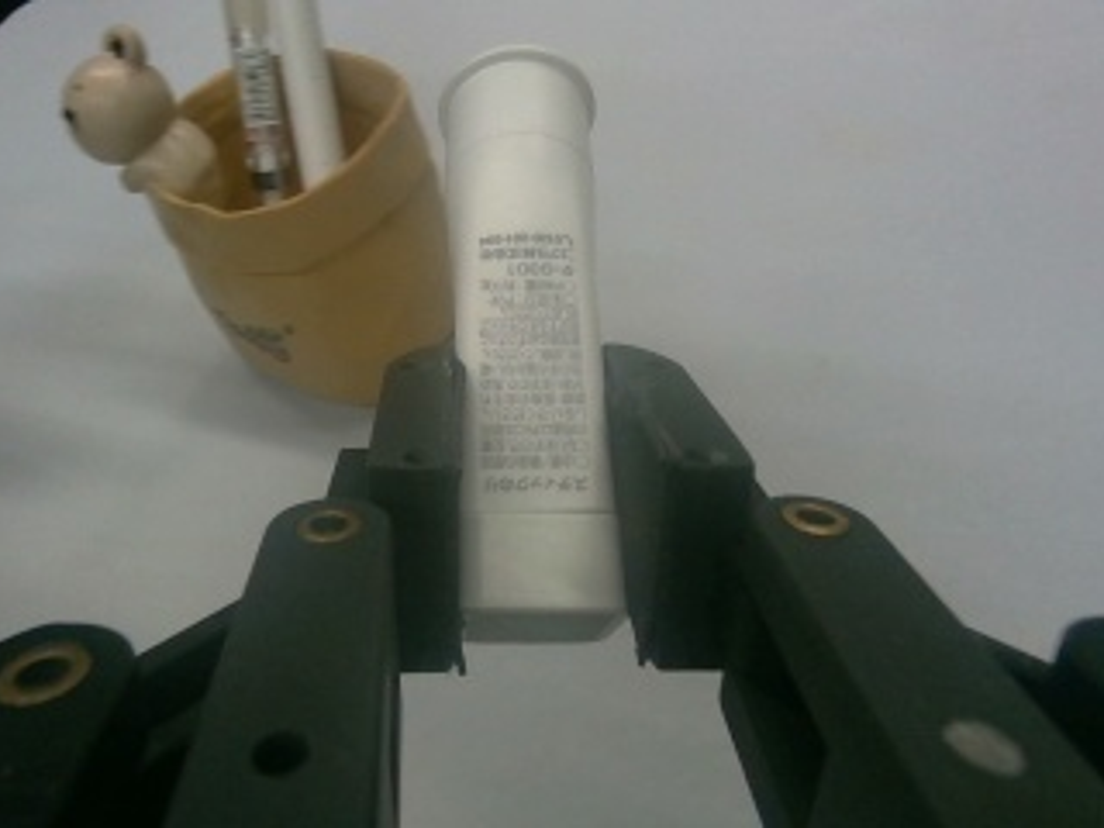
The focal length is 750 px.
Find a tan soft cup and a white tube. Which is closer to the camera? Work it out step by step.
Tan soft cup: pixel (322, 267), depth ≈ 18.3 cm
White tube: pixel (539, 526), depth ≈ 7.9 cm
Comparison: 7.9 < 18.3
Answer: white tube
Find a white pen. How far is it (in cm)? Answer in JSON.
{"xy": [322, 132], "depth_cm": 20.2}
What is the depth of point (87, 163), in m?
0.369
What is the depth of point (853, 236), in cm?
22.4
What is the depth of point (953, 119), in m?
0.244
